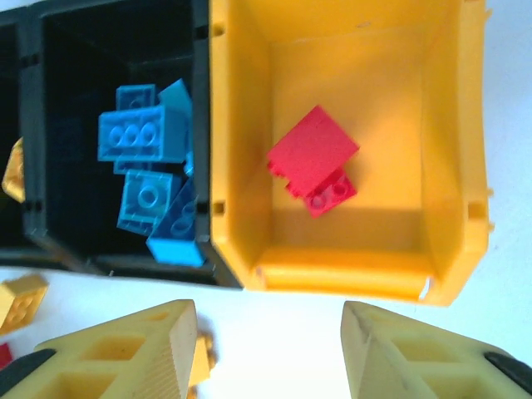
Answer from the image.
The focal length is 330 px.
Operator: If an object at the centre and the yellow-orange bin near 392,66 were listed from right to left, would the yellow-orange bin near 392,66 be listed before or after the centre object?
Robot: Before.
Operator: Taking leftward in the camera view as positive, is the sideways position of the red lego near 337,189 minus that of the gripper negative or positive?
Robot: Negative.
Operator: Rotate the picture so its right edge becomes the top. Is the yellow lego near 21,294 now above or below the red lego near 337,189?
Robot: Below.
